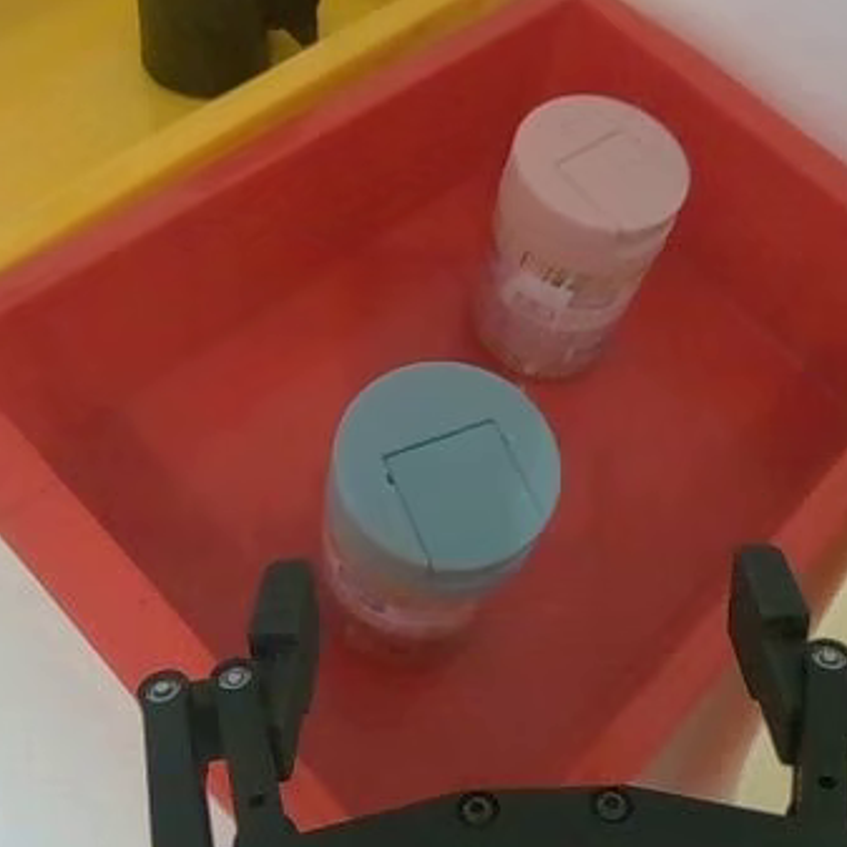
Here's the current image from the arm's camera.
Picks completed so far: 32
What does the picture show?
A black gripper is over a red bin holding two round containers, one with a blue lid and one with a pink lid, beside a yellow bin with a black object in it.
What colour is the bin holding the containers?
Red
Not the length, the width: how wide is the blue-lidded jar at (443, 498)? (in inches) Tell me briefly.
Approximately 1.9 inches.
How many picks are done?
32 picks have been completed so far.
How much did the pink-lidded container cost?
Can't tell from the photo
